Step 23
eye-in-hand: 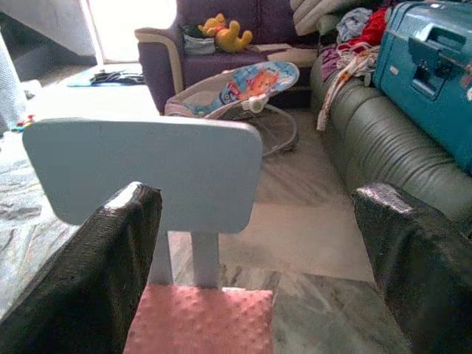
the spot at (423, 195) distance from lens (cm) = 67
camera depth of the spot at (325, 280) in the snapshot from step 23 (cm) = 95
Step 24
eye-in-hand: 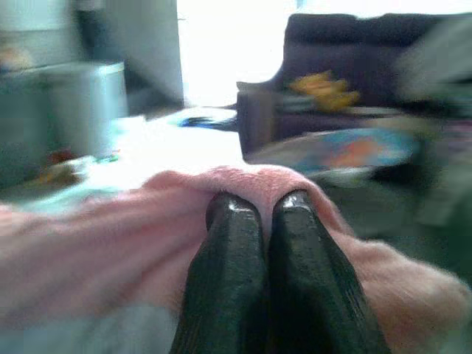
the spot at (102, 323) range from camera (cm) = 9
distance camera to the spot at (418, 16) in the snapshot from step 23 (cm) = 82
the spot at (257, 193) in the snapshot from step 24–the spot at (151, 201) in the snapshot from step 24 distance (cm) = 5
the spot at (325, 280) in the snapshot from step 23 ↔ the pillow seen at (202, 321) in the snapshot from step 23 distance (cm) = 59
